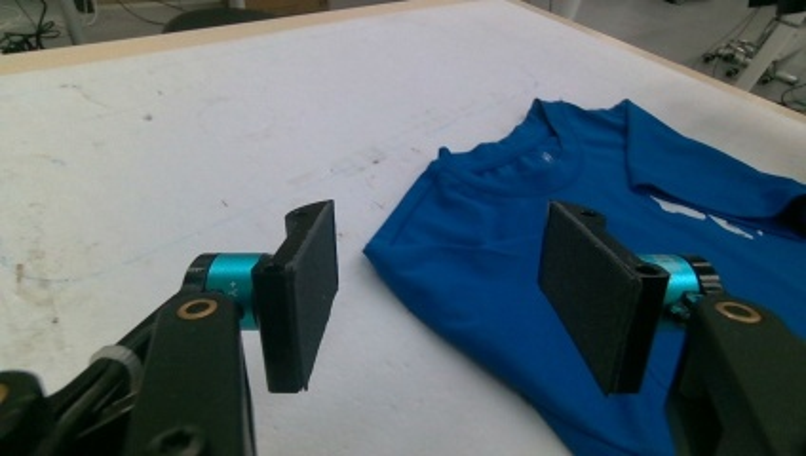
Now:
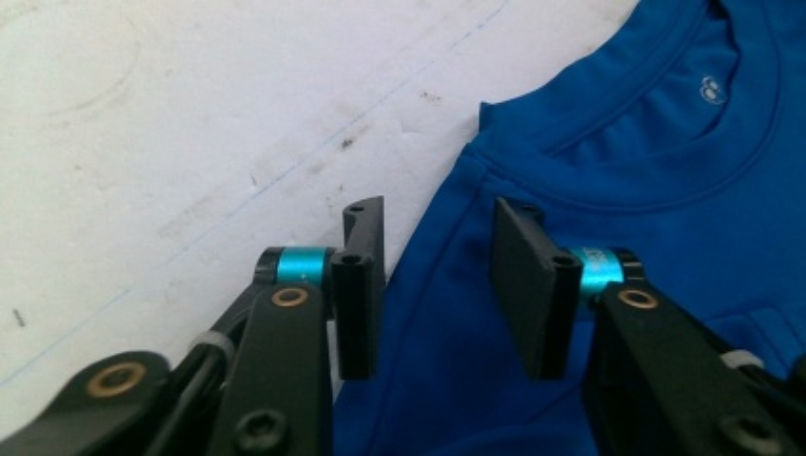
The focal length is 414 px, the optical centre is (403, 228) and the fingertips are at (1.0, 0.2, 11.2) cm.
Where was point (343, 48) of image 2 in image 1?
[374, 128]
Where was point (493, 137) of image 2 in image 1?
[445, 160]
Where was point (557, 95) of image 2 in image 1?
[477, 154]
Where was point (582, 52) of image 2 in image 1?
[489, 142]
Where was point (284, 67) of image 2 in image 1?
[346, 131]
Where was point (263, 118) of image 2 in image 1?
[336, 149]
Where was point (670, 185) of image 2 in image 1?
[526, 187]
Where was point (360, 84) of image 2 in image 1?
[382, 142]
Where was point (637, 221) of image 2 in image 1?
[511, 199]
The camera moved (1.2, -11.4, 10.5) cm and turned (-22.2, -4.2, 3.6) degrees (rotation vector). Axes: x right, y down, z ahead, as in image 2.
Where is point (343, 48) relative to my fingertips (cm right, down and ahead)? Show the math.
Same point in image 1: (374, 128)
Lens distortion: small
Corrected for the turn = (374, 128) rotated by (22.2, 4.2, -3.6) degrees = (389, -68)
Shift in y = -68 - 48 = -116 px
Pixels from centre = -68 - 228 = -296 px
Depth = (focal length * move down - pixels from centre * move ahead) / shift = (414 * (-11.4) - (-296) * 10.5) / (-116) = (-4719.6 - (-3108)) / (-116) = -1611.6 / (-116) = 13.9 cm
Right of the camera = (x - centre x) * depth / focal length = (343 - 403) * 13.9 / 414 = -2.0 cm
Down from the camera = (y - centre y) * depth / focal length = (48 - 228) * 13.9 / 414 = -6.0 cm
Offset = (right, down, depth) - fingertips = (-2.0, -6.0, 13.9) - (1.0, 0.2, 11.2) = (-3.0, -6.2, 2.7) cm
Between the fingers? no
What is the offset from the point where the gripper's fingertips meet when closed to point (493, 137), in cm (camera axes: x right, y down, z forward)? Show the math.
Same point in image 1: (445, 160)
Lens distortion: small
Corrected for the turn = (445, 160) rotated by (22.2, 4.2, -3.6) degrees = (475, -32)
Shift in y = -32 - 137 = -169 px
Pixels from centre = -32 - 228 = -260 px
Depth = (focal length * move down - pixels from centre * move ahead) / shift = (414 * (-11.4) - (-260) * 10.5) / (-169) = (-4719.6 - (-2730)) / (-169) = -1989.6 / (-169) = 11.8 cm
Right of the camera = (x - centre x) * depth / focal length = (493 - 403) * 11.8 / 414 = 2.6 cm
Down from the camera = (y - centre y) * depth / focal length = (137 - 228) * 11.8 / 414 = -2.6 cm
Offset = (right, down, depth) - fingertips = (2.6, -2.6, 11.8) - (1.0, 0.2, 11.2) = (1.6, -2.8, 0.6) cm
Between the fingers? no
